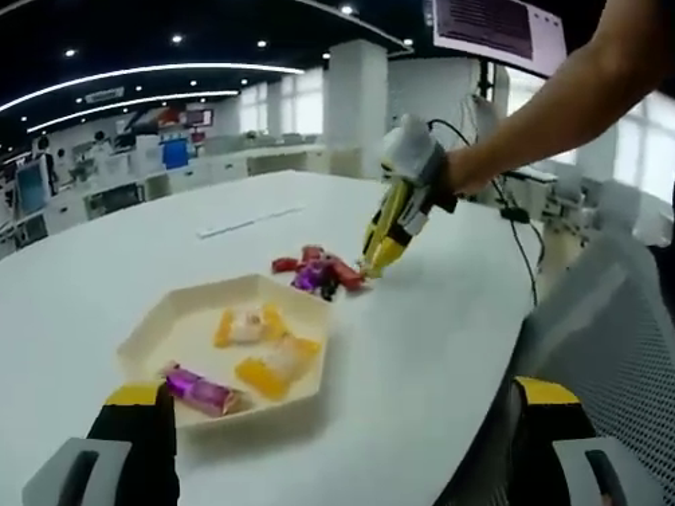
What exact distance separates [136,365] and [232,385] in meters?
0.105

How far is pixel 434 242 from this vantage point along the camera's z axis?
0.540m

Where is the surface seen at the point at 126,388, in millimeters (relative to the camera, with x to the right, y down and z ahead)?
(-81, 51, 77)

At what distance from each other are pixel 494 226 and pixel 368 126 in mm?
4059

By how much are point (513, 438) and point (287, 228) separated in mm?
569

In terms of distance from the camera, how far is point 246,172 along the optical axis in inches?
104.69

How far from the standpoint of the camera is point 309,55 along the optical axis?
4622 millimetres

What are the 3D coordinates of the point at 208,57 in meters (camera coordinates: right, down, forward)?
(-2.428, -3.755, 4.030)

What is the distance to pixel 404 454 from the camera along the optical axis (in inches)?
6.49

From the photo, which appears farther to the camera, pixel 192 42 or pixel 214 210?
pixel 192 42

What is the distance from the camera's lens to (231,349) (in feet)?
0.843

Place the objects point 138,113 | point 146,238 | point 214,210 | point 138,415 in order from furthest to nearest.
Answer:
1. point 138,113
2. point 214,210
3. point 146,238
4. point 138,415

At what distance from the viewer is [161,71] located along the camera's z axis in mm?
4028

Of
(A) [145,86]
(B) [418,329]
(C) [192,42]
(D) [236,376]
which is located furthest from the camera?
(A) [145,86]

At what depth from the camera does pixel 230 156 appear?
263.6 cm

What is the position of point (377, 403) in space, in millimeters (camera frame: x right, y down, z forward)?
(34, 125, 212)

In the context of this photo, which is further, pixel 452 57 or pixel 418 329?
pixel 452 57

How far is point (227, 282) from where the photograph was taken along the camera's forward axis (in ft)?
1.072

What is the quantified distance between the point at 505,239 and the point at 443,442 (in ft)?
1.756

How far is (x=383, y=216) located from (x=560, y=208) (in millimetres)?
4338

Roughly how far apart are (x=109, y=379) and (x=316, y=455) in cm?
22.2

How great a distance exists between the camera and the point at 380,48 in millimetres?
3857

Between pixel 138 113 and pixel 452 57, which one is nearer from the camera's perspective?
pixel 452 57
